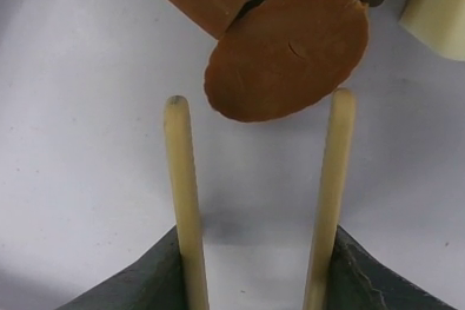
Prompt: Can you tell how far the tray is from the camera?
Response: I'd estimate 0.143 meters.

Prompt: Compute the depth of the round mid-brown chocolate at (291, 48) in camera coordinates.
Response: It's about 0.099 meters away.

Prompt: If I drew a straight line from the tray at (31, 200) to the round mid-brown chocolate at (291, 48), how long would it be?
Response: It comes to 0.089 meters.

